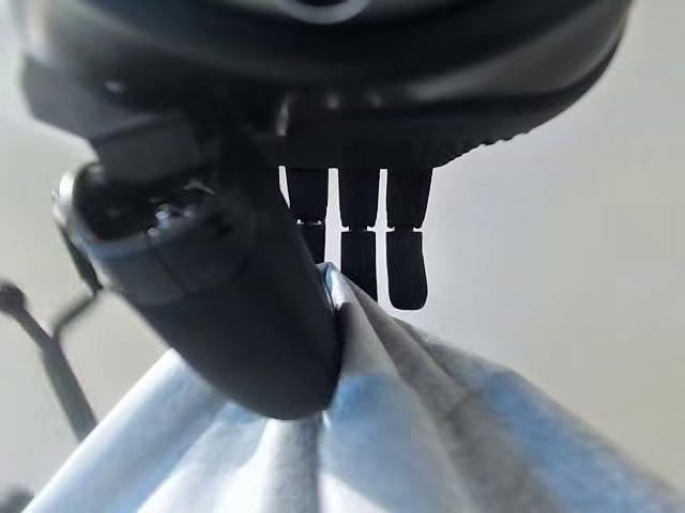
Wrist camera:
Query: Which is nearest the camera out of point [413, 206] and point [415, 48]?
Result: point [415, 48]
Query: How far does point [620, 279] lie from the point of view of this shot?
Result: 41.6 cm
Query: Give the range difference of point [527, 216] relative to point [187, 431].
Result: 35.0 cm
Query: Which is closer to where the photo was taken from, point [136, 121] or point [192, 425]?
Result: point [136, 121]
Query: Straight-line distance, point [620, 279] to point [187, 431]?
Result: 52.0 cm
Query: How far would I have to move to get from point [527, 216] to point [415, 48] in a straight line?
Result: 45.0 cm
